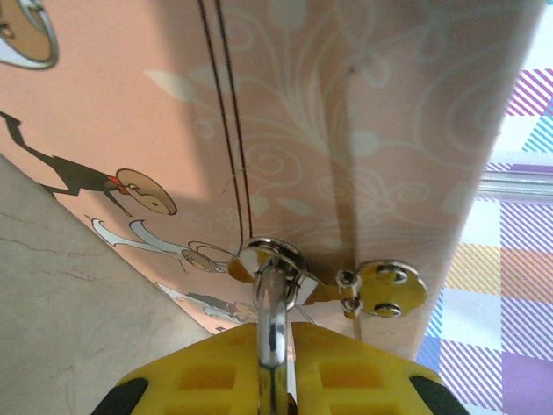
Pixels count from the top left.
- Find the real distance, not the image one, between pixel (x=494, y=43) and pixel (x=34, y=173). (in m) Digits only.
= 0.08
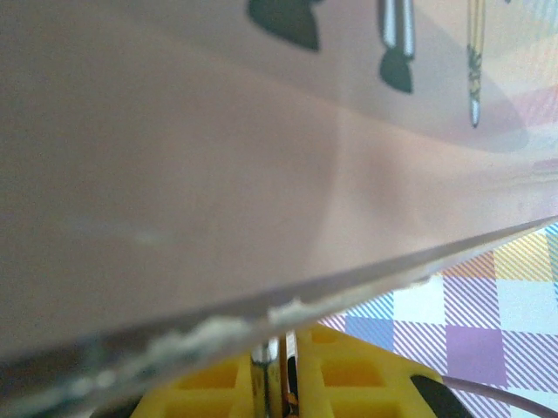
- Find the real distance, not the image one, between pixel (x=532, y=351) and pixel (x=340, y=367). (in m) Digits only.
= 0.68
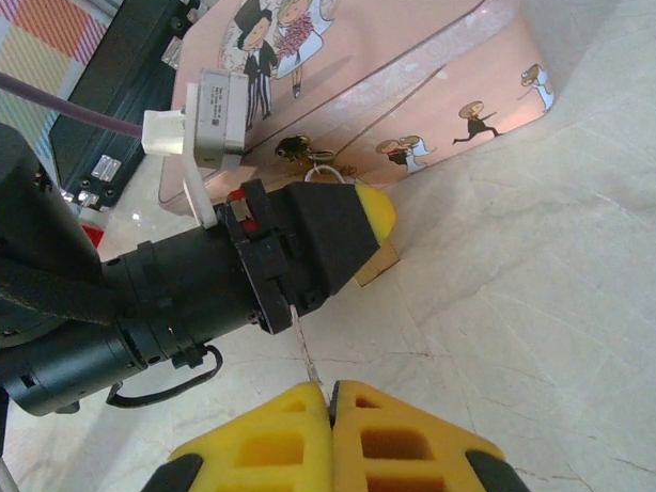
- Find the real distance, not the image one, between pixel (x=560, y=122) and pixel (x=563, y=405). (in m) Digits only.
= 0.14
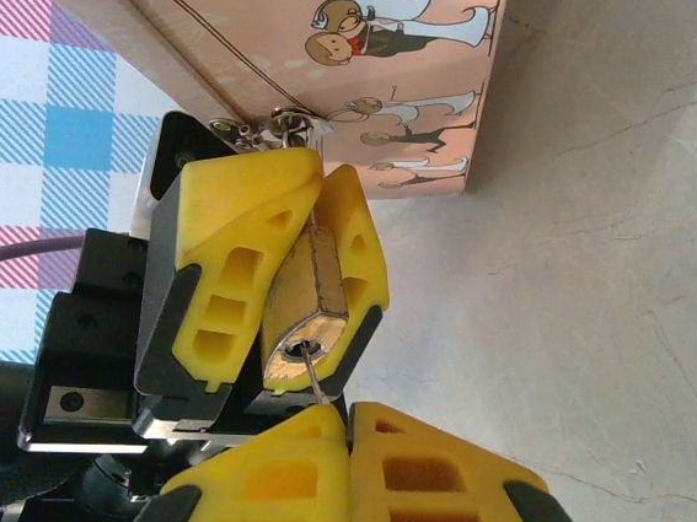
- Find the real distance, not the image one, between pixel (x=509, y=353) and pixel (x=231, y=261). (in m) Digits only.
= 0.15
